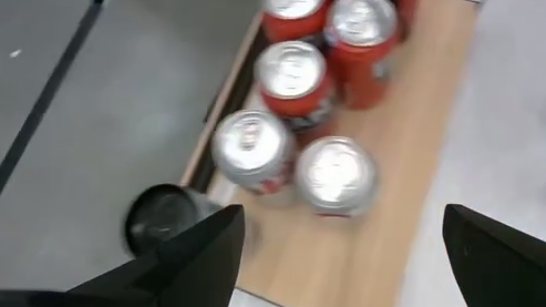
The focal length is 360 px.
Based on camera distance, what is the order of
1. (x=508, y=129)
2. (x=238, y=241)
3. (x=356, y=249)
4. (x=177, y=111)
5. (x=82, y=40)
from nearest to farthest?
(x=238, y=241)
(x=356, y=249)
(x=508, y=129)
(x=177, y=111)
(x=82, y=40)

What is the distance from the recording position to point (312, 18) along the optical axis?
307mm

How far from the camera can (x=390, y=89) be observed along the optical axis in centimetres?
39.5

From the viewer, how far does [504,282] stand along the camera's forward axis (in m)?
0.072

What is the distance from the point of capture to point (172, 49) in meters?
1.544

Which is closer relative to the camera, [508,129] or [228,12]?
[508,129]

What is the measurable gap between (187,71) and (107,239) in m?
0.706

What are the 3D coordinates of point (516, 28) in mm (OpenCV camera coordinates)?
(313, -161, 431)

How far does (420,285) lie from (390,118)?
184mm

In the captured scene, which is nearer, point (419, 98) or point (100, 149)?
point (419, 98)

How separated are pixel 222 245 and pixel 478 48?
0.470 m

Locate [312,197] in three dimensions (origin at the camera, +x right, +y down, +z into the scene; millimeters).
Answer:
(30, 32, 260)

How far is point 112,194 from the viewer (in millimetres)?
1389

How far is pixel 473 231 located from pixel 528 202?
1.221 feet

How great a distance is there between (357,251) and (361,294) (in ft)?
0.134

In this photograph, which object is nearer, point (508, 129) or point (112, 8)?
point (508, 129)

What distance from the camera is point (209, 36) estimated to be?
1532 millimetres

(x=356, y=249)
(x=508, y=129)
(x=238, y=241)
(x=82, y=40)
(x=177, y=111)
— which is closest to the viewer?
(x=238, y=241)

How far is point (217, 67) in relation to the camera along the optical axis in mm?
1476

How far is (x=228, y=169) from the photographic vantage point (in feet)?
0.920

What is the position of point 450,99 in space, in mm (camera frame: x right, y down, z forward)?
(196, -60, 379)

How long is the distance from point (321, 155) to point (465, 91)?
0.269 metres

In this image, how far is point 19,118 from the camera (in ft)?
5.207
